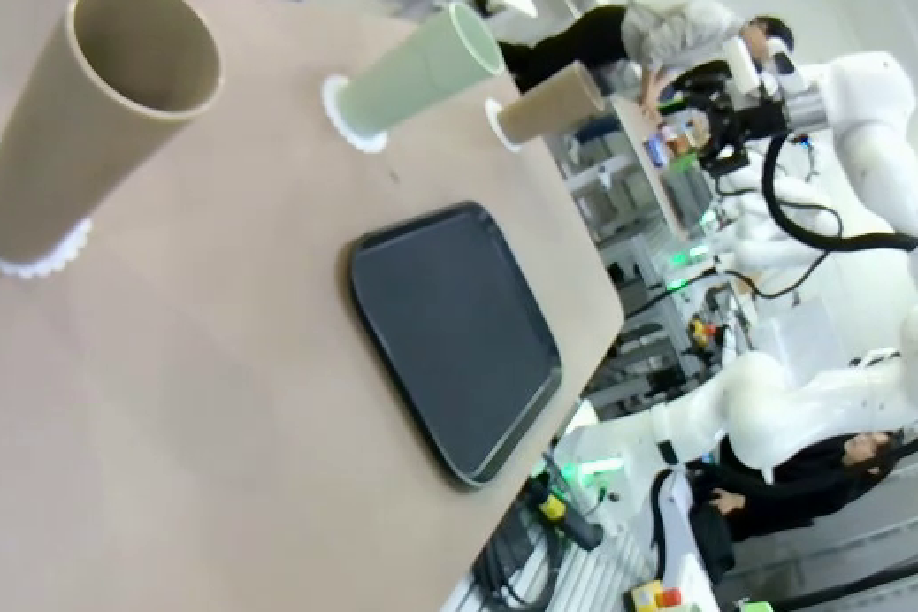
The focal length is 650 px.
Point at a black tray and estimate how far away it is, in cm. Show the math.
Location: (448, 310)
Edges: (405, 223), (515, 444)
Apparent span = √((515 − 405)² + (444 − 223)²) = 247 px
Actual span ≈ 26.1 cm
Depth = focal length × actual span / apparent span = 650 × 26.1 / 247 = 68.7 cm
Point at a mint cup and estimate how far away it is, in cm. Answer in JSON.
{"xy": [451, 52], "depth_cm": 54.6}
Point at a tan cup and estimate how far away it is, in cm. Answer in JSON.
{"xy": [126, 71], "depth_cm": 25.7}
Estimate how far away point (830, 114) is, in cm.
68.3
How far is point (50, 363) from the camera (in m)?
0.287
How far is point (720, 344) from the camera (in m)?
2.534
